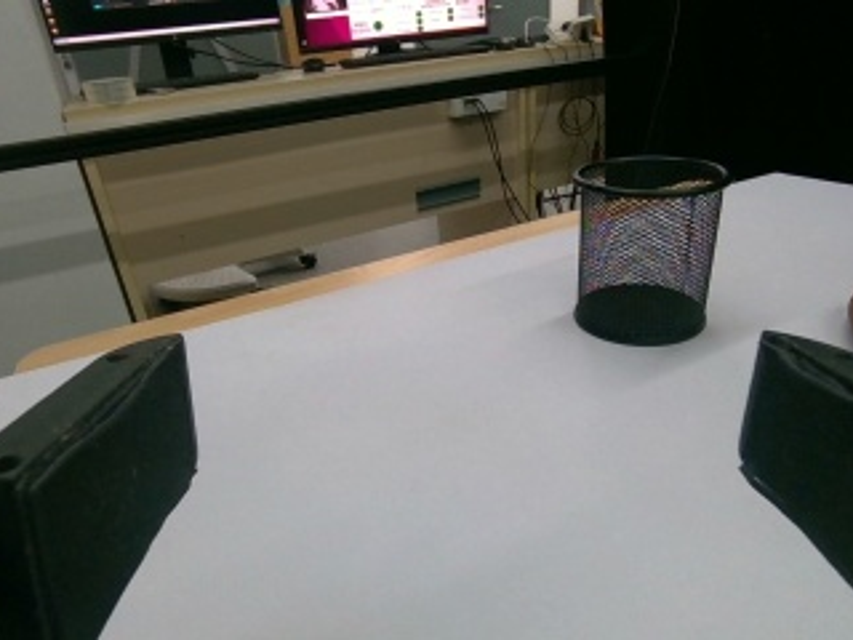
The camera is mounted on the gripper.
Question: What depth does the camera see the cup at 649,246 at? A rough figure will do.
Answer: Close to 0.33 m.

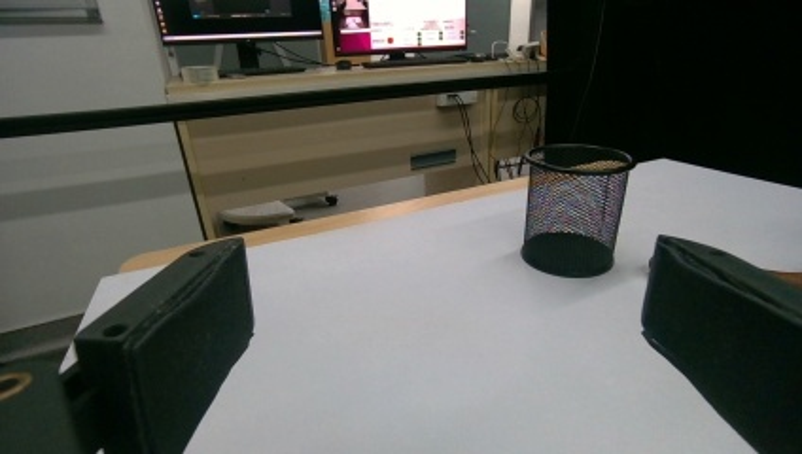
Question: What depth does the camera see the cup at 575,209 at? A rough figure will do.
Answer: Close to 0.33 m.

